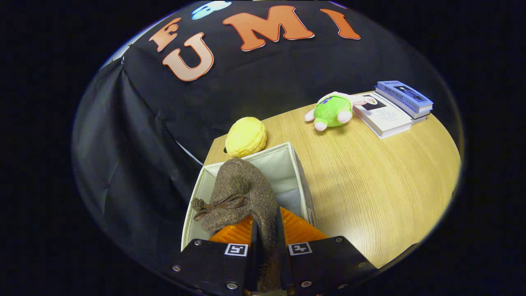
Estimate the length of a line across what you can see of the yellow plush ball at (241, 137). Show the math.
True size ≈ 15.1 cm
Edge pixels: (225, 143), (265, 129)
Apparent size = sqrt((265 - 225)^2 + (143 - 129)^2) = 42 px
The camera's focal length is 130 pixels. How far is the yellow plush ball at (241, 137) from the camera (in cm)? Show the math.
Distance = focal length * true size / apparent size = 130 * 15.1 / 42 = 46.7 cm
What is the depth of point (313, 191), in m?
0.307
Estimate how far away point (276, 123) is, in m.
0.578
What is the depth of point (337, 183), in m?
0.293
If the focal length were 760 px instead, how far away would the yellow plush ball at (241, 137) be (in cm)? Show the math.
Distance = focal length * true size / apparent size = 760 * 15.1 / 42 = 273.2 cm
